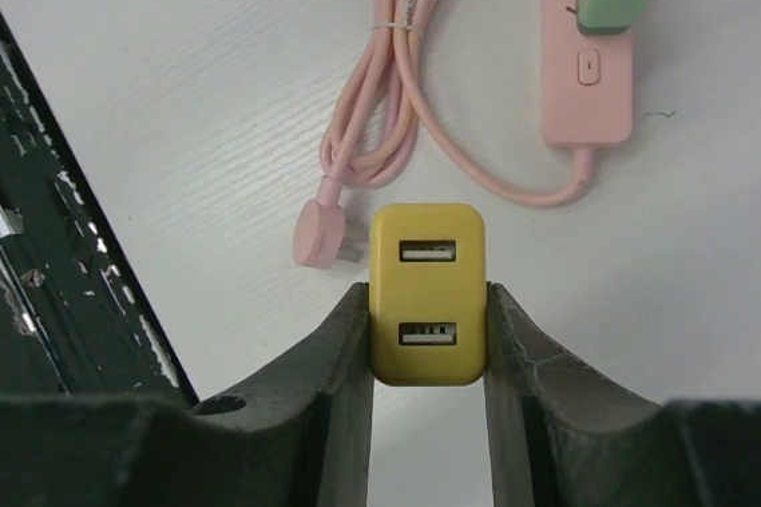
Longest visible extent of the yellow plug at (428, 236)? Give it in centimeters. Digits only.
3.8
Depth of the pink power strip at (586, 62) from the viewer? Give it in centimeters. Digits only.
28.9
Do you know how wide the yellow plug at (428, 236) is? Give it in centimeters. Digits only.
2.5
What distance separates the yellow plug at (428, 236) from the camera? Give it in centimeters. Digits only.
12.6
